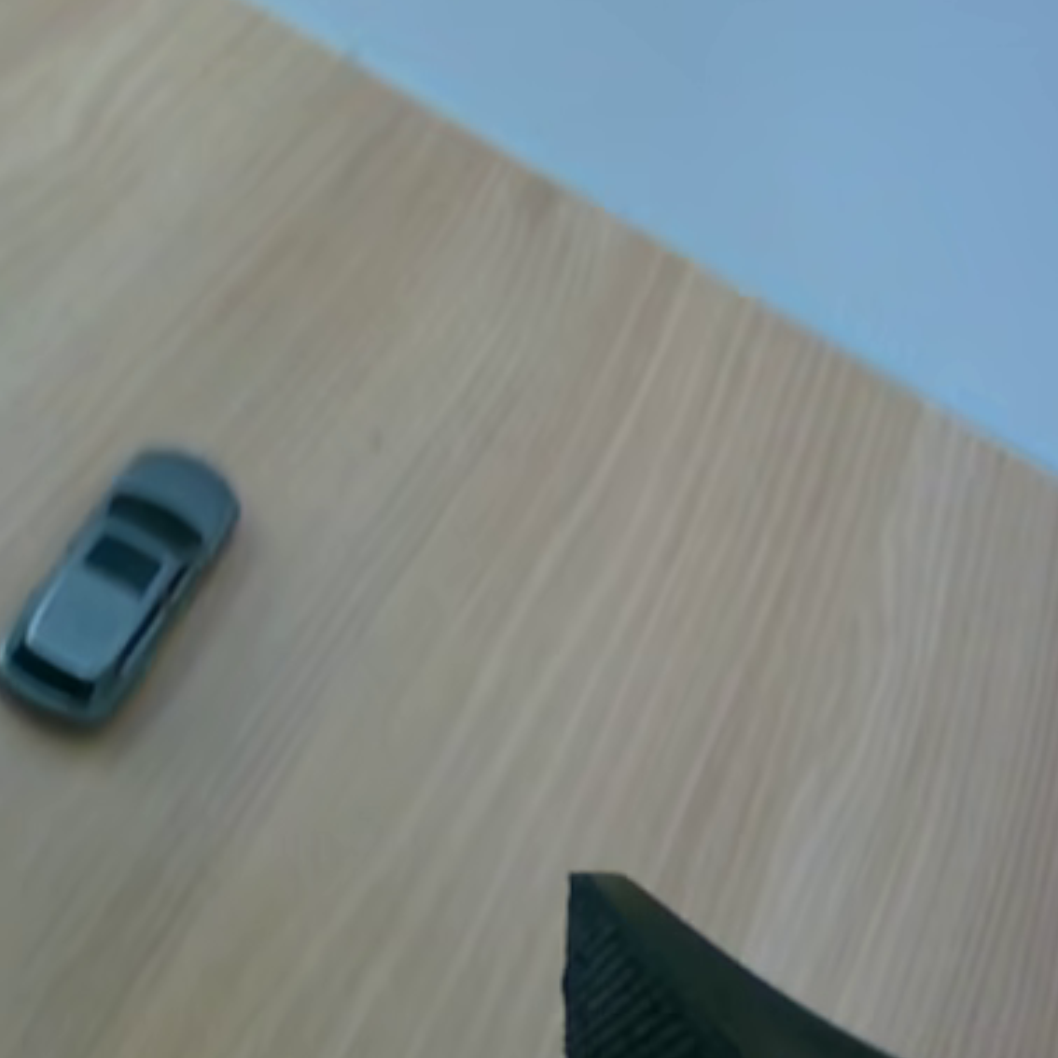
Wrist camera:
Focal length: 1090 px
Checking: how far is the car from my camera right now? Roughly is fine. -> 21 cm
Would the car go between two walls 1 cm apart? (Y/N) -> N
